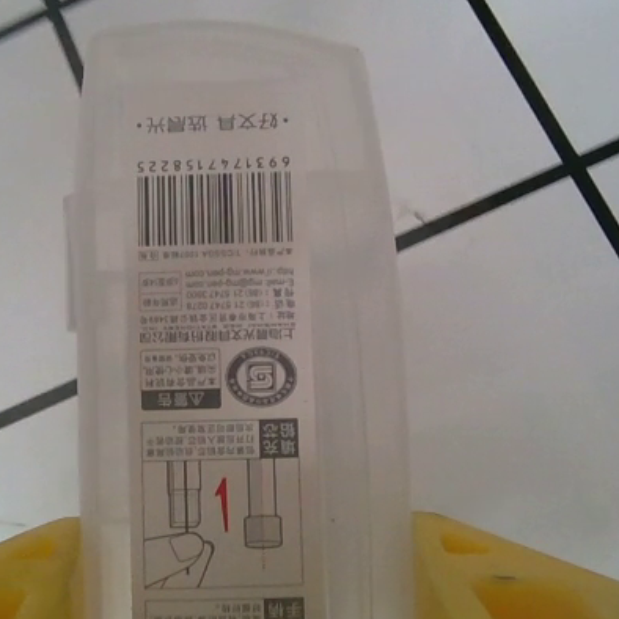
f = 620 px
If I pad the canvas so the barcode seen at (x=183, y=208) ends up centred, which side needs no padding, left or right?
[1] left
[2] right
2
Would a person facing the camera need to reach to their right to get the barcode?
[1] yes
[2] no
1
